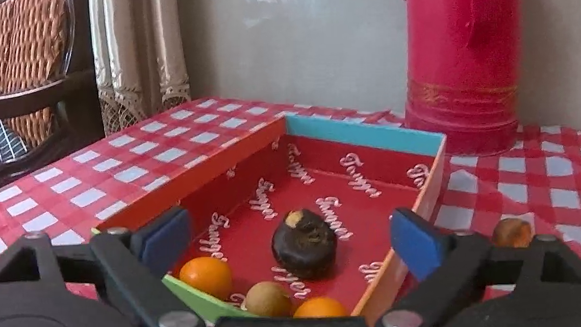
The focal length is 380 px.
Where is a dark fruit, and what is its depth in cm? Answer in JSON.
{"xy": [302, 245], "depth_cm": 24.1}
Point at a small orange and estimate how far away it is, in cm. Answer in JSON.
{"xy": [209, 275], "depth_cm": 21.0}
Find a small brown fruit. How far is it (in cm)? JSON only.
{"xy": [269, 300], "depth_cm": 19.3}
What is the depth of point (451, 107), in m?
0.39
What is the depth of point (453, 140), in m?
0.40
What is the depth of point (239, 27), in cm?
70.0
